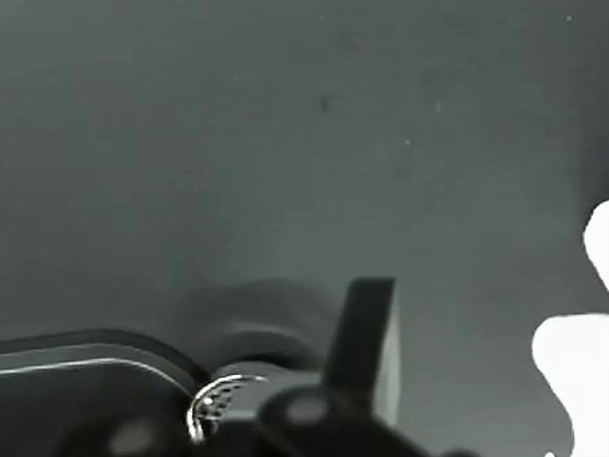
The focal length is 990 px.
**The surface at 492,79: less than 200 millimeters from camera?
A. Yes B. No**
B

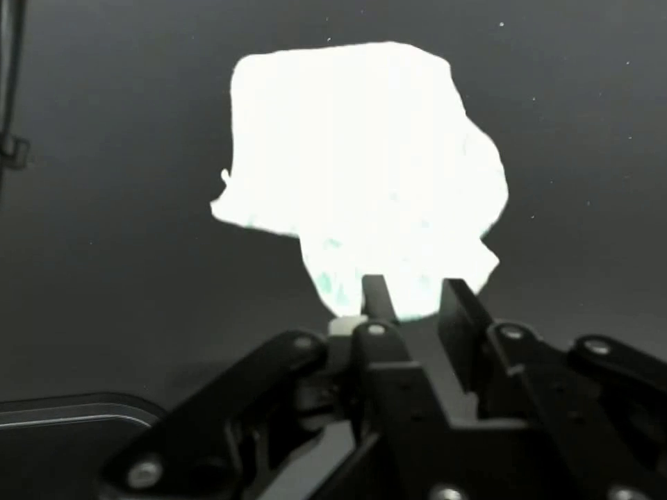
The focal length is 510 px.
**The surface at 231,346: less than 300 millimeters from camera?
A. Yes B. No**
B

